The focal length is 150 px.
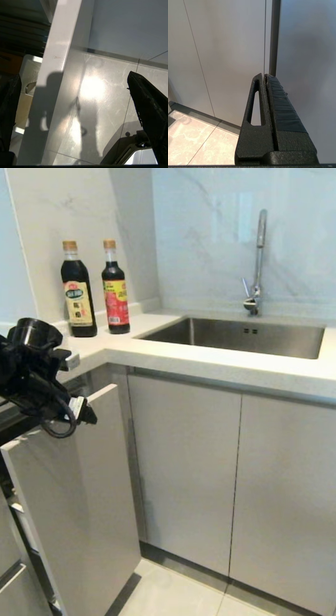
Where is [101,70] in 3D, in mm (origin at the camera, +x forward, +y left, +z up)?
(907, -95, 79)

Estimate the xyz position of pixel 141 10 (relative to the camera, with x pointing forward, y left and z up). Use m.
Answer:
(0.414, -0.144, 0.187)

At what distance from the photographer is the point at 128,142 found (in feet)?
2.81

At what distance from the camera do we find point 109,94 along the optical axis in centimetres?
90.5

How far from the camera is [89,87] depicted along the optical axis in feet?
2.97

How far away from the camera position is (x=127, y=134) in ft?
2.83

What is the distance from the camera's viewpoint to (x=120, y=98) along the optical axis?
0.91m

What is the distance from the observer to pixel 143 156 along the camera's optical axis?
2.098 feet

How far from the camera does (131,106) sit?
2.880 ft

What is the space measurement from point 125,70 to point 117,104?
0.20 metres

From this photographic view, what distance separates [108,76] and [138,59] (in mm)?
186

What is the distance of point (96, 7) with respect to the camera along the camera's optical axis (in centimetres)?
42.1

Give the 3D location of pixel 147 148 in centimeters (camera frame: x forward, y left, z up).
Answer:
(63.8, -24.4, -25.5)

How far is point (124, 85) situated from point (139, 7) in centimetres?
55.1

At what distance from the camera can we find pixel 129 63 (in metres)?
0.91

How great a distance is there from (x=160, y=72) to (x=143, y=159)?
0.49m
